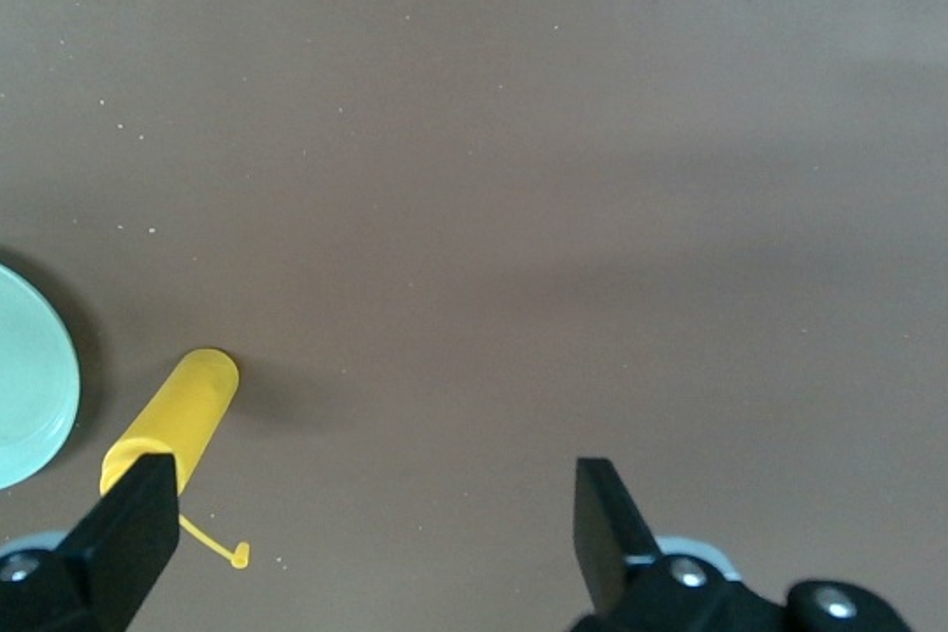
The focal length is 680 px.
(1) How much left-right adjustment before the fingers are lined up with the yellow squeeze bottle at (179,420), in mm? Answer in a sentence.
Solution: To line the gripper up with the yellow squeeze bottle at (179,420), it needs to move 140 mm left.
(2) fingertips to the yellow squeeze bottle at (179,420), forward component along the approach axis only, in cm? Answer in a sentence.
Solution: The along-axis distance from the fingertips to the yellow squeeze bottle at (179,420) works out to 24.7 cm.
